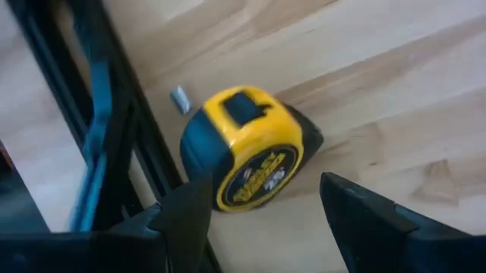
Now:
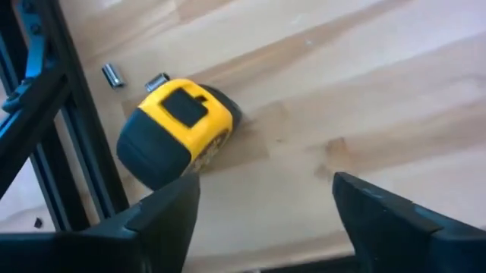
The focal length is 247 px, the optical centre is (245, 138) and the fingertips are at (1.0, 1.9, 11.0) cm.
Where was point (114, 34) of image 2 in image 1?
[179, 50]
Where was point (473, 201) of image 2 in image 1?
out of view
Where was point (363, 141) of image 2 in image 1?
[470, 163]
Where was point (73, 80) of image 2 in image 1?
[138, 110]
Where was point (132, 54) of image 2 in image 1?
[202, 74]
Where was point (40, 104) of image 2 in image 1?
[118, 146]
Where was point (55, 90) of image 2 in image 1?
[125, 127]
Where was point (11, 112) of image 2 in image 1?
[93, 160]
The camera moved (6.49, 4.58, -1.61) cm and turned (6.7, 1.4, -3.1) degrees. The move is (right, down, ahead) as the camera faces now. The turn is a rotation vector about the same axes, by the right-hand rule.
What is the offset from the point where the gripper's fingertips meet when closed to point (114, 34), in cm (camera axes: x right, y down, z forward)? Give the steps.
In image 1: (179, 50)
Lens distortion: small
Without the rotation = (179, 50) rotated by (-6.7, -1.4, 3.1) degrees = (179, 77)
Disparity in x = 179 - 114 = 65 px
Pixels from centre = 179 - 245 = -66 px
Depth = (focal length · move right - pixels from centre · move ahead) / disparity = (247 · 6.49 - (-66) · (-1.61)) / 65 = (1603.03 - 106.26) / 65 = 1496.77 / 65 = 23.0 cm
Right of the camera ≈ -12.4 cm
Down from the camera ≈ -9.9 cm
From the fingertips = (right, down, depth) - fingertips = (-12.4, -9.9, 23.0) - (1.0, 1.9, 11.0) = (-13.4, -11.8, 12.0) cm
Is that point where the fingertips would close? no
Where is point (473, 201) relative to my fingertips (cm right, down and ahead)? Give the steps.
In image 1: out of view, so can't triangulate
Depth ≈ 18.2 cm
Right of the camera ≈ 17.1 cm
Down from the camera ≈ 4.7 cm
From the fingertips = (right, down, depth) - fingertips = (17.1, 4.7, 18.2) - (1.0, 1.9, 11.0) = (16.1, 2.8, 7.2) cm
Is that point where the fingertips would close? no
